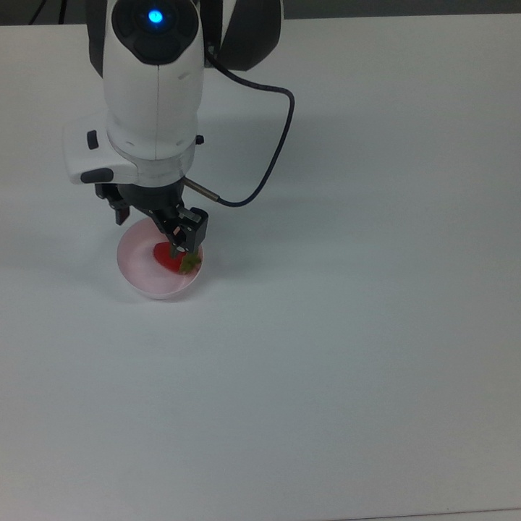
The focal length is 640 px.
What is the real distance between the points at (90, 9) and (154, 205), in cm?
20.3
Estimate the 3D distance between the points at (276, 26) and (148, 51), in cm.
15.7
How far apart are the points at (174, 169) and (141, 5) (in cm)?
16.2
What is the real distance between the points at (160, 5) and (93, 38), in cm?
8.7
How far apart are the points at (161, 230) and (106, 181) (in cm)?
12.8
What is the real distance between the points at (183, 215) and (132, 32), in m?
0.253
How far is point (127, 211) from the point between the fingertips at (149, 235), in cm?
4.0
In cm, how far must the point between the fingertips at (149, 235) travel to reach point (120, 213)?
4.7
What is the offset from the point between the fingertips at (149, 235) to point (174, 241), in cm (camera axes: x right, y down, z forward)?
3.4, 0.9, -5.7
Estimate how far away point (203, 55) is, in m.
0.523
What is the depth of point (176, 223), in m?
0.745
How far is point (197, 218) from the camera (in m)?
0.708
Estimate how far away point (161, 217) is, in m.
0.723
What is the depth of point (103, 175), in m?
0.615
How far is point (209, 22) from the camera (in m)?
0.571
